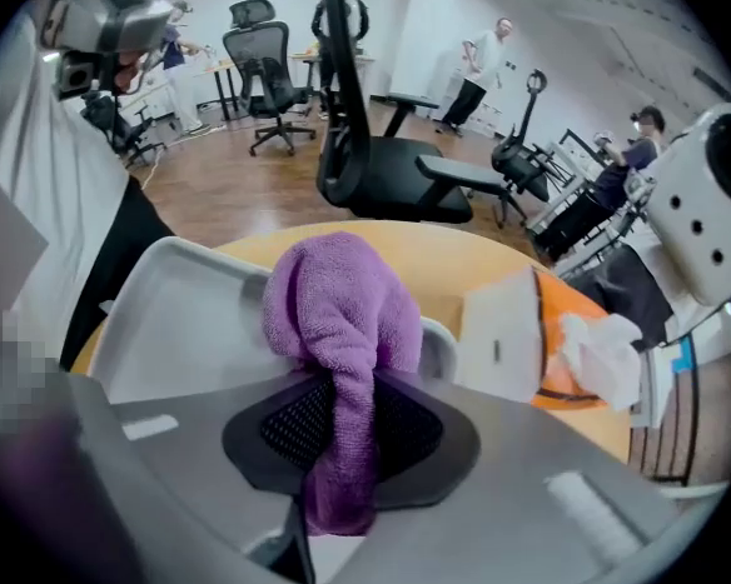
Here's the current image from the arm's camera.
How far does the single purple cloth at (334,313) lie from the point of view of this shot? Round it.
10 centimeters.
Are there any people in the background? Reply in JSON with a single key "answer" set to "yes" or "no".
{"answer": "yes"}
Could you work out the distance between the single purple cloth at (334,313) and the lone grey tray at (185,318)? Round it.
12 centimeters.
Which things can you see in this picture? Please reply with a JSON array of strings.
["towel", "gripper", "tray", "round table", "tissue box", "office chairs", "people"]
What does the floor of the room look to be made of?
Brown wood or wood-look planks
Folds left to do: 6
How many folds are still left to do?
There are 6 folds left to do.
